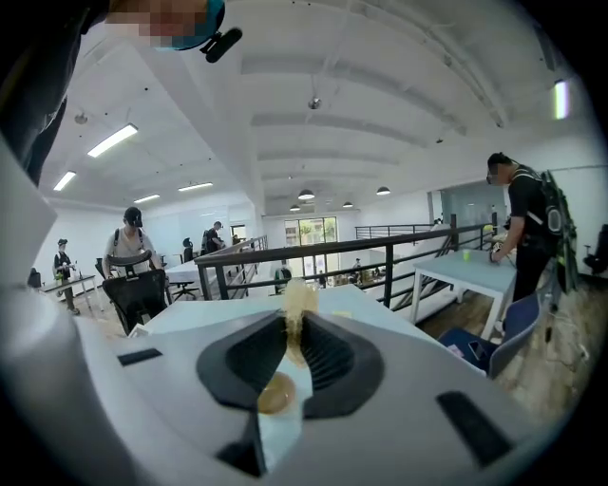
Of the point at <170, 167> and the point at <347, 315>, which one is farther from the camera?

the point at <170, 167>

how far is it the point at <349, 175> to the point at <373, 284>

About 5.47 meters apart.

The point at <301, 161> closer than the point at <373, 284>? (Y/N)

N

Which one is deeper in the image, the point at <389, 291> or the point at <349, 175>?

Looks like the point at <349, 175>.

